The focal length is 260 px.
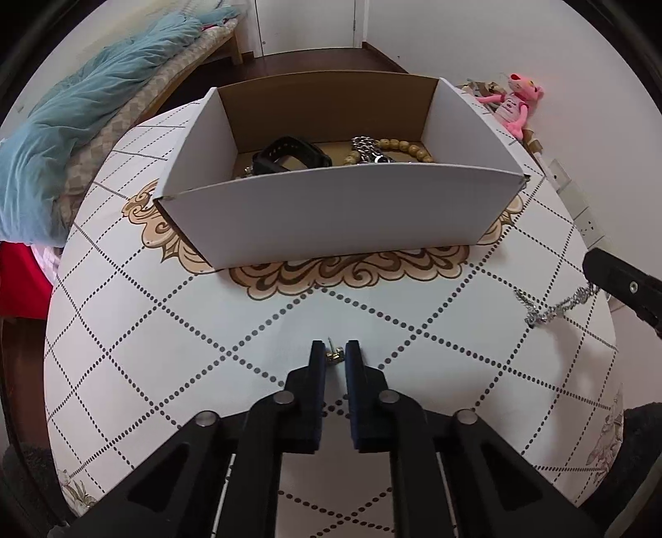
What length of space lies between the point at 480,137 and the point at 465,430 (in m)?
0.158

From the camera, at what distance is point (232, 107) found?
5.94 inches

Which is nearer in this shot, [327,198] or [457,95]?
[327,198]

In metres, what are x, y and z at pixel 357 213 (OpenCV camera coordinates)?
(0.011, -0.032, 0.116)

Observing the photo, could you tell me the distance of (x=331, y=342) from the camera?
133 millimetres

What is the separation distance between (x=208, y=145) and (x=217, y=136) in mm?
19

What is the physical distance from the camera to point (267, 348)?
13.1 centimetres

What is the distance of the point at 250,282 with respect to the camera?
147 millimetres

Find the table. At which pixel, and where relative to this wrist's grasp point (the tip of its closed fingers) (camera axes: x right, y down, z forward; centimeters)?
[166, 330], offset (-10.5, -0.4, 0.3)

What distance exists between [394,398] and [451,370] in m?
0.067

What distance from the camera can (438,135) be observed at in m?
0.170

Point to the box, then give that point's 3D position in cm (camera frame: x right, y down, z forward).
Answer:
(331,215), at (-0.1, -3.0, 11.5)

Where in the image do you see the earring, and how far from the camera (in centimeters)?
(334, 354), 13.0 centimeters

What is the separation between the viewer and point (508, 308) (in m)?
0.140

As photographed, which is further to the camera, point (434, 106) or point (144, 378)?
point (434, 106)

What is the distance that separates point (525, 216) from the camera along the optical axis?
17.3cm

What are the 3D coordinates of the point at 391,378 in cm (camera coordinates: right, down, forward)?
(3.1, 5.1, 12.5)

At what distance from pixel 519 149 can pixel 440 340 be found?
0.275 meters

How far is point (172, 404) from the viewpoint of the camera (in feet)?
0.378
